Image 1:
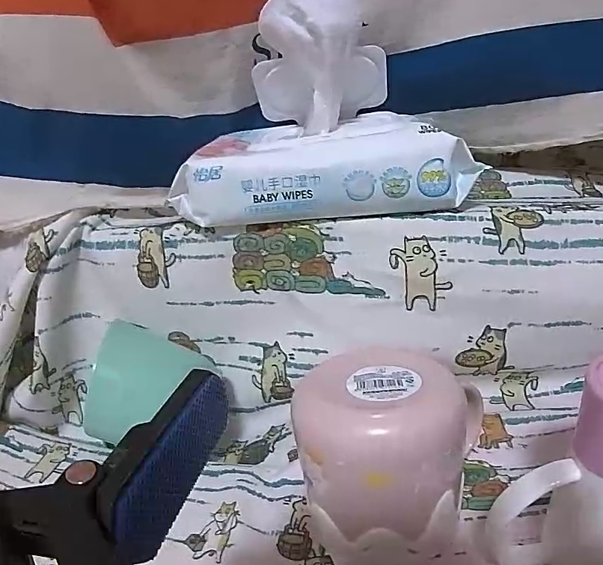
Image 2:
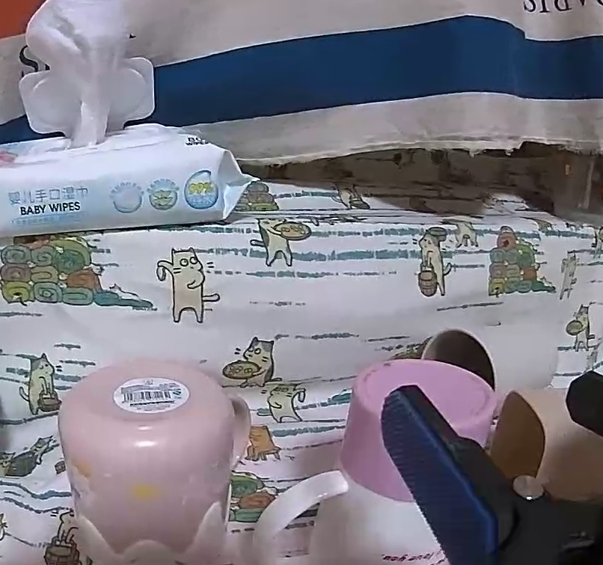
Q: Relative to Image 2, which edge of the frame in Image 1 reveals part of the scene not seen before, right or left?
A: Left
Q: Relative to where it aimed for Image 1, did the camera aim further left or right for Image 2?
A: Right
